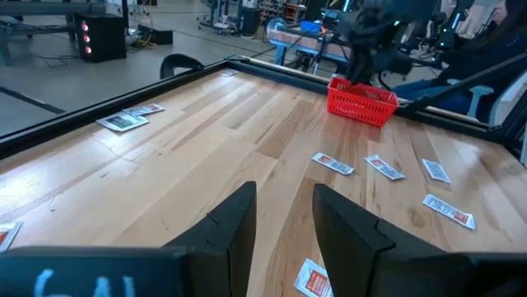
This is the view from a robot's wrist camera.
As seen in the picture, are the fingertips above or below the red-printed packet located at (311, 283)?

The fingertips appear above the red-printed packet located at (311, 283) in the picture.

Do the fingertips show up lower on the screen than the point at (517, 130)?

Yes.

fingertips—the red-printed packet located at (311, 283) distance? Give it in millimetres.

Estimated at 166 millimeters.

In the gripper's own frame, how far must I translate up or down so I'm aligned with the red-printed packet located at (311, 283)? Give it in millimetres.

Move the gripper 138 millimeters down.

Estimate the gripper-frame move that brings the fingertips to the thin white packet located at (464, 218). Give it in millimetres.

It's 260 millimeters right, 153 millimeters down and 212 millimeters forward in the gripper's frame.

